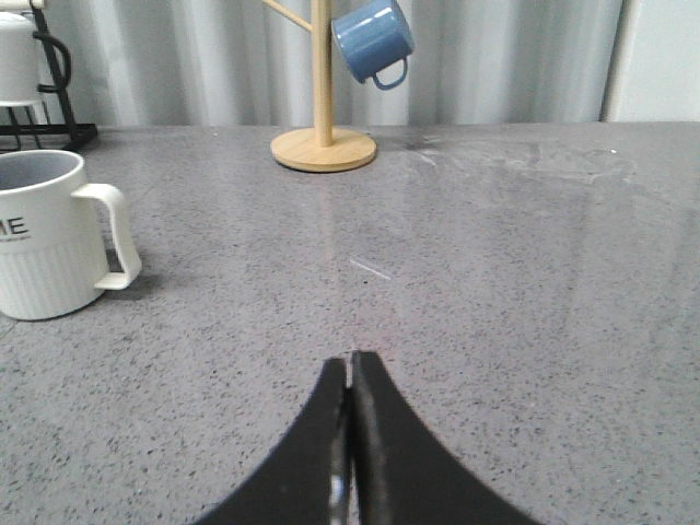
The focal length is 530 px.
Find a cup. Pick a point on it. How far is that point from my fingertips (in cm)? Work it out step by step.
Where the fingertips would meet: at (357, 396), depth ≈ 11.7 cm
Cup: at (55, 270), depth ≈ 34.4 cm
Ahead = object depth − fingertip depth = 34.4 − 11.7 = 22.7 cm
Right of the fingertips ≈ -19.1 cm
Down from the fingertips ≈ -1.9 cm
Straight-line distance = √(ahead² + right² + down²) = √(22.7² + (-19.1)² + (-1.9)²) = 29.7 cm
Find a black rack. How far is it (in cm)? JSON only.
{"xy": [79, 133], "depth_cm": 68.2}
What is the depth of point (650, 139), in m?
0.669
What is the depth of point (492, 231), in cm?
46.0
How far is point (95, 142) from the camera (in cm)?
69.9
